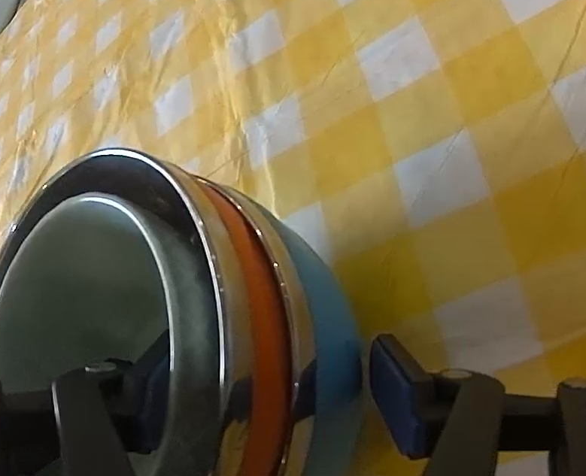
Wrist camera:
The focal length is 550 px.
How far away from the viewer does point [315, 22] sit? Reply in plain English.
It's 24.2 centimetres away.

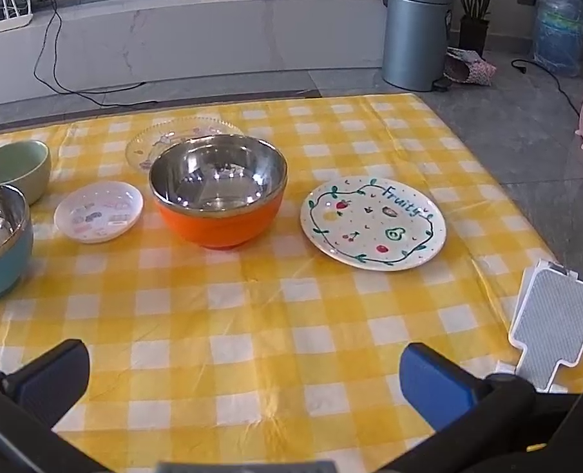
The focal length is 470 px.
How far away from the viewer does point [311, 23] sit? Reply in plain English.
It's 170.1 centimetres away.

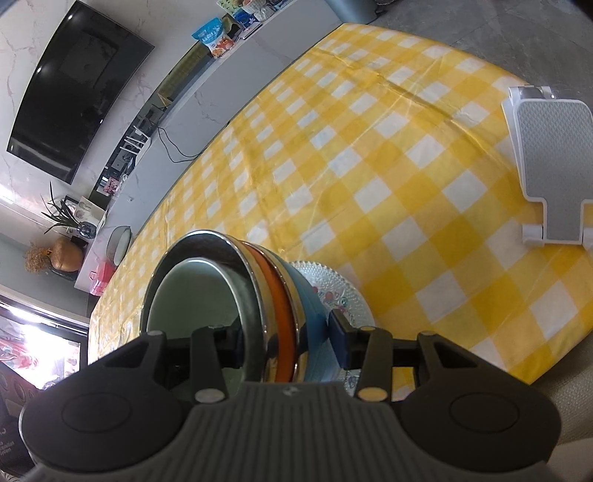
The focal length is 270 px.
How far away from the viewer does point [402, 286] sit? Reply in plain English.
It's 19.2 centimetres away.

